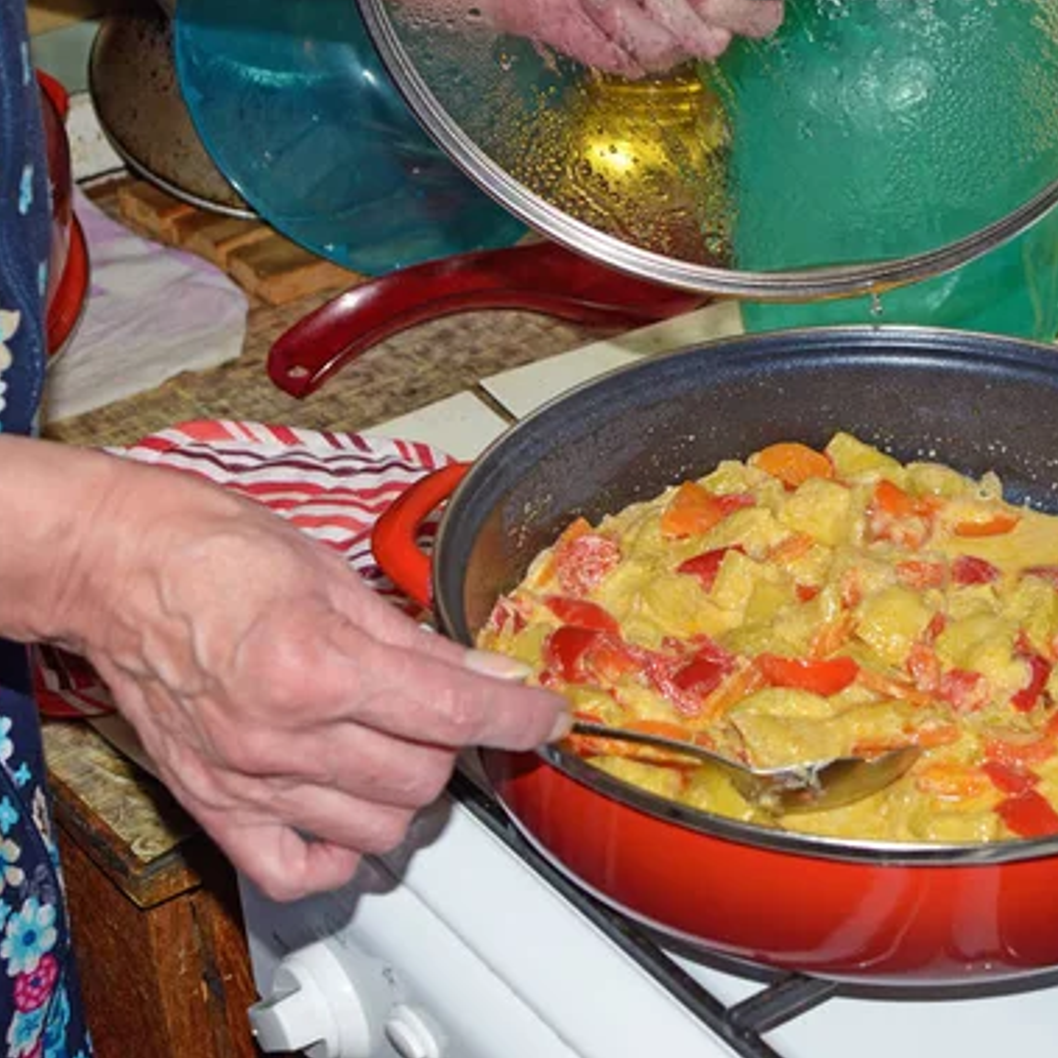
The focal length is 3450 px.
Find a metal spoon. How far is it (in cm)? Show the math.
Pixel: (785, 777)
Edges: (573, 732), (889, 785)
Size in pixels = √((889 − 573)² + (785 − 732)²) = 320 px
Actual size ≈ 9.5 cm
Depth = focal length × actual size ÷ size in pixels = 3450 × 9.5 ÷ 320 = 102.4 cm
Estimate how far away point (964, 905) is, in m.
0.966
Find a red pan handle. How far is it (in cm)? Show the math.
Pixel: (464, 294)
Edges: (274, 344), (704, 300)
Size in pixels = √((704 − 274)² + (344 − 300)²) = 432 px
Actual size ≈ 17.7 cm
Depth = focal length × actual size ÷ size in pixels = 3450 × 17.7 ÷ 432 = 141.4 cm
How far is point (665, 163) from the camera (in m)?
1.203
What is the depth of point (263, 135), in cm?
157.4
